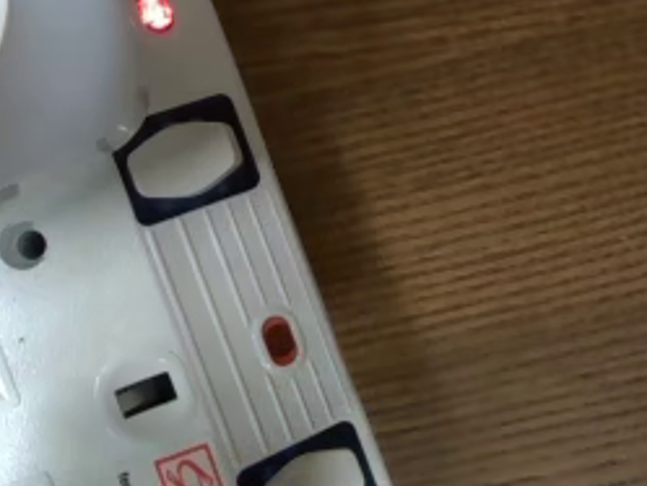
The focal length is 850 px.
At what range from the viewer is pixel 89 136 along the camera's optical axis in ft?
0.32

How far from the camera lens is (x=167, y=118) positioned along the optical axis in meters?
0.12

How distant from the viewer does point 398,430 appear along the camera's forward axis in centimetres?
15.1

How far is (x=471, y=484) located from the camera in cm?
15.3

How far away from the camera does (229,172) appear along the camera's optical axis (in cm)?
12.5

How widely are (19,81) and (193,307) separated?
46mm

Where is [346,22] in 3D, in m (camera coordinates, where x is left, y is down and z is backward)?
(-0.004, -0.039, -0.150)

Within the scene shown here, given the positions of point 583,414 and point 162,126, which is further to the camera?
point 583,414

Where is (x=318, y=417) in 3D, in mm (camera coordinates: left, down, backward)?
(1, 26, -127)

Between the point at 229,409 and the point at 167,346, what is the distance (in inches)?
0.51

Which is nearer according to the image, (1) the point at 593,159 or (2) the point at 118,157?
(2) the point at 118,157

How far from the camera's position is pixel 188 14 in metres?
0.12

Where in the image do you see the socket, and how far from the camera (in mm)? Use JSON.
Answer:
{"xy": [175, 424], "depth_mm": 122}

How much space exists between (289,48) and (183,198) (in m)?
0.04

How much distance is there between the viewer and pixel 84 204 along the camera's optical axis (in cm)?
12.1

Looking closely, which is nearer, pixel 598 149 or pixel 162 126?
pixel 162 126

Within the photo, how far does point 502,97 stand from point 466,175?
15 mm

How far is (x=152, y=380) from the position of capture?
123mm

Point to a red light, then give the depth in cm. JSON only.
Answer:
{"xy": [157, 14], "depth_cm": 12.1}
